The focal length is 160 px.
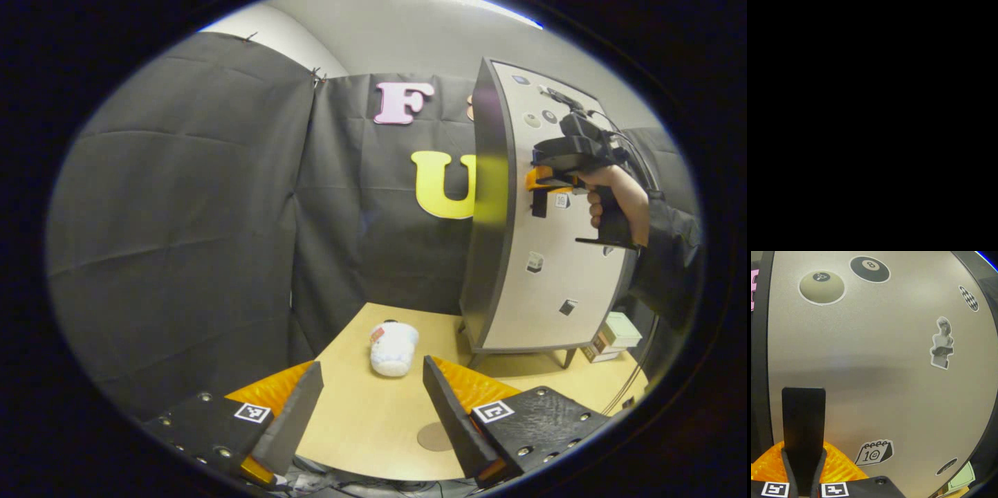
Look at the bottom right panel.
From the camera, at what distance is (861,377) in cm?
14.5

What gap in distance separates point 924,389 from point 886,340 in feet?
0.24

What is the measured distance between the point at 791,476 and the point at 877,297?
0.19 m

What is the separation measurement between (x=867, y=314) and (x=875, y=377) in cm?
7.0

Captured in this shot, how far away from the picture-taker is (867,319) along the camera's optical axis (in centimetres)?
14.5

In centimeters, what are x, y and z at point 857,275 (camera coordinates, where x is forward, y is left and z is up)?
(14.2, 0.4, 12.3)

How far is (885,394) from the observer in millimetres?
155

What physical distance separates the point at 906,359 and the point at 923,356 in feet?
0.08

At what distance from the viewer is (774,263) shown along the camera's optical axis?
0.10 m

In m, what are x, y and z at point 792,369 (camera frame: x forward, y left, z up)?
(0.120, 0.071, 0.006)

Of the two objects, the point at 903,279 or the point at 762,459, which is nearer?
the point at 762,459

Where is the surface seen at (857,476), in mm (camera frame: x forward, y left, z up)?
(80, 2, -72)

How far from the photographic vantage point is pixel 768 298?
4.24 inches

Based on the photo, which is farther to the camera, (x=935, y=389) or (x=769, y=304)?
(x=935, y=389)

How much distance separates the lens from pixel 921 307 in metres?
0.17

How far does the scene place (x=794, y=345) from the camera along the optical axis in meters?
0.12

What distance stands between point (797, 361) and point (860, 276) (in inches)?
5.05

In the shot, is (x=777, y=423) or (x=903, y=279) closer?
(x=777, y=423)

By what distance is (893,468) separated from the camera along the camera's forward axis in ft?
0.58

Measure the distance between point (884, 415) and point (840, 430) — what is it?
48mm

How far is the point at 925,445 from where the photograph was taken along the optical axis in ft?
0.62

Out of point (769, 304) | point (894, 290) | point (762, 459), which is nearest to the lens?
point (762, 459)

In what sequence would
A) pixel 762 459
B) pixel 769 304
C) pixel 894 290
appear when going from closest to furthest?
pixel 762 459 < pixel 769 304 < pixel 894 290
